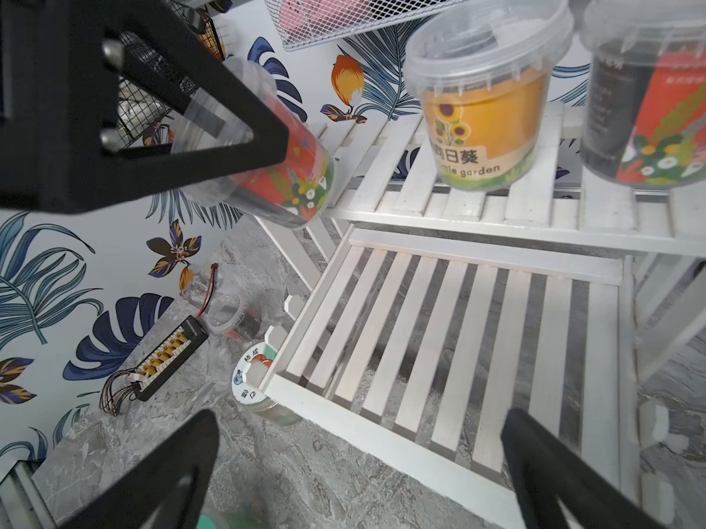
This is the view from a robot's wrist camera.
1. Would you say the sunflower tub near [476, 123] is less than 21 cm from the gripper's fingertips?
Yes.
2. Q: Based on the wrist camera image, which vertical direction must the end effector shift to point directly at the seed container near [284, 179]? Use a full sentence.
To face the seed container near [284, 179] head-on, the arm should shift in its camera frame up.
3. Please report the up or down distance, in the wrist camera image, between the gripper's pointing line and the red-label tub near [686, 101]. Use a full sentence.
The up/down offset of the red-label tub near [686, 101] from the tool axis, in the gripper frame, is 8.7 cm up.
4. How big is the sideways gap from the hand to the seed container near [284, 179], and which way? Use a full sentence.
The side offset from the fingertips to the seed container near [284, 179] works out to 4.5 cm to the left.
5. Find the depth of the red-label tub near [686, 101]. Use a full sentence.
Looking through the camera, the red-label tub near [686, 101] is about 10.3 cm away.
6. how far do I still have to push forward to be even with the seed container near [284, 179]
Use a full sentence.
The remaining forward travel before the fingers are even with the seed container near [284, 179] is 10.1 cm.
